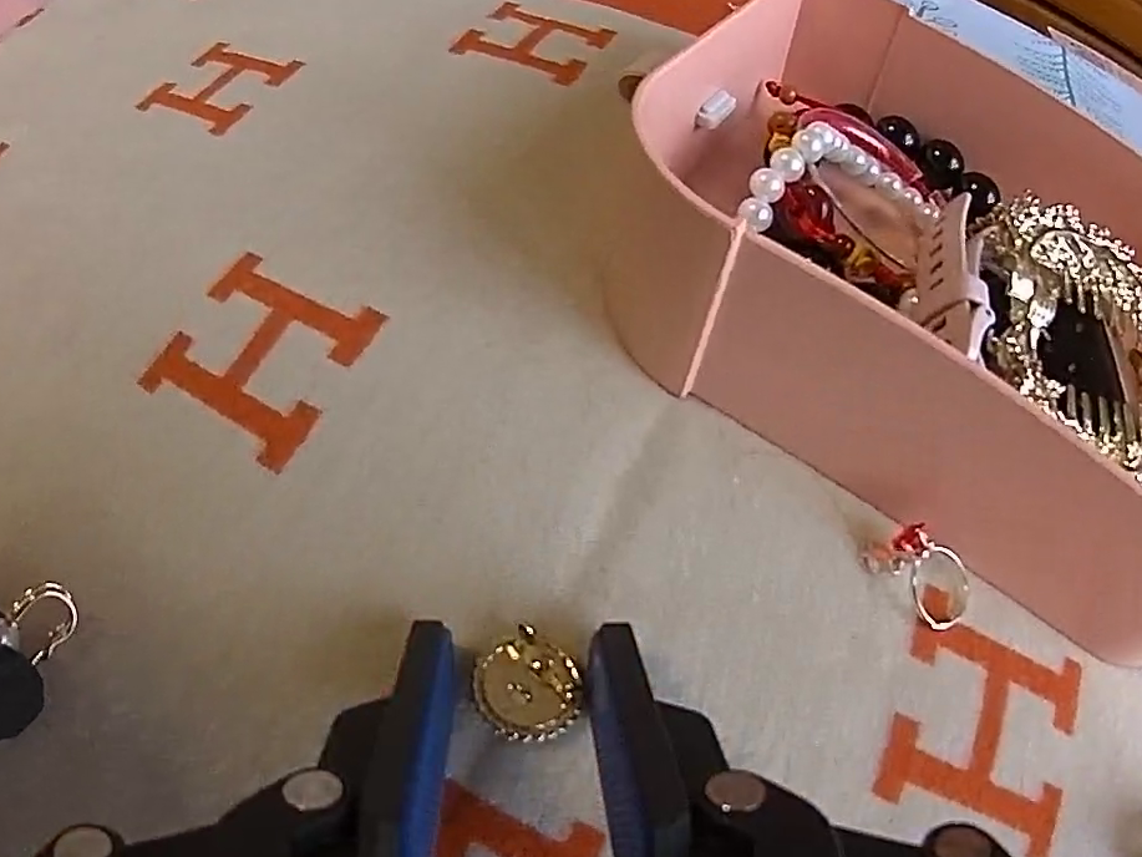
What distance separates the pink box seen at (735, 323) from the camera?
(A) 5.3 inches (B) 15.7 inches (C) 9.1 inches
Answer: A
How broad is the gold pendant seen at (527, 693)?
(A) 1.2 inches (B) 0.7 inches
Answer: B
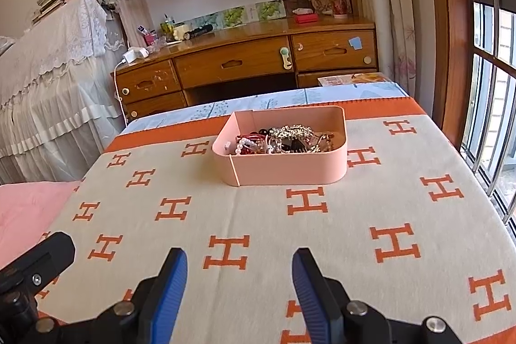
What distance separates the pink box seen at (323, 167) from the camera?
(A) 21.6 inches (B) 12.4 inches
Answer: B
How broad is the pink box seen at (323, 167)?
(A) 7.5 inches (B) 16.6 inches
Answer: A
